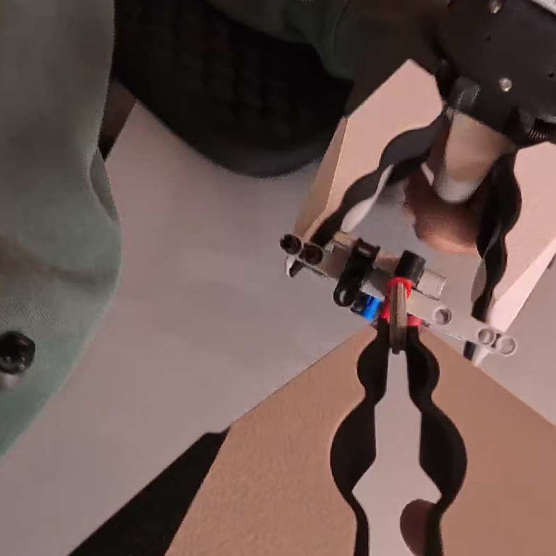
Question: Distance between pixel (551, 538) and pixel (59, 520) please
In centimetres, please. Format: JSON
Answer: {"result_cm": 23.2}

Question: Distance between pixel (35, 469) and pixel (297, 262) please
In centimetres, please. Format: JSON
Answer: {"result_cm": 14.5}

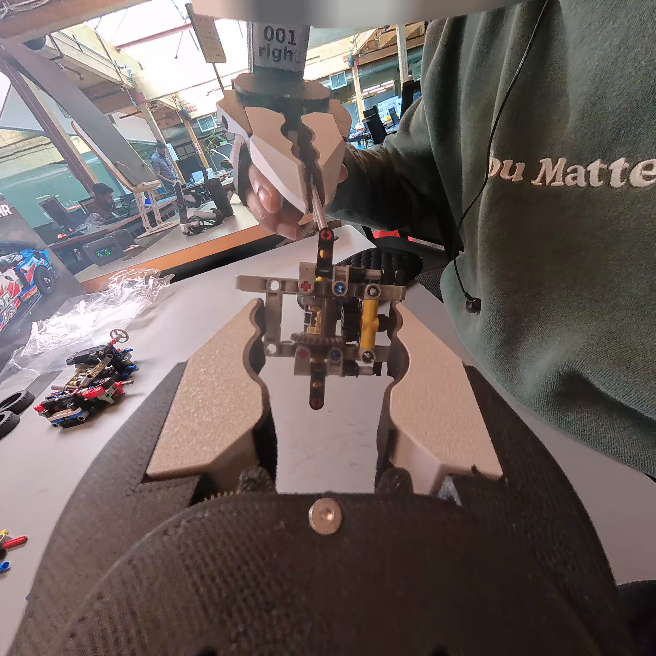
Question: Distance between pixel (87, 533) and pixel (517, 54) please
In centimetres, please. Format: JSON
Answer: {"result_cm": 28.6}

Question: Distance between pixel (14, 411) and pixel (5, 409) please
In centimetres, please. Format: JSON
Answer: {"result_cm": 1.0}

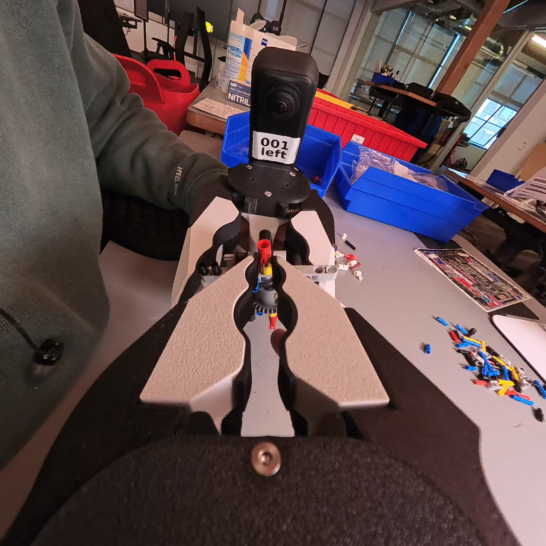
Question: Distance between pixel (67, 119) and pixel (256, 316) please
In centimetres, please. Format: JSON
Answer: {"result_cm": 21.6}

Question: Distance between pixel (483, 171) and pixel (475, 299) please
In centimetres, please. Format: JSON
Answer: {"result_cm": 529.3}

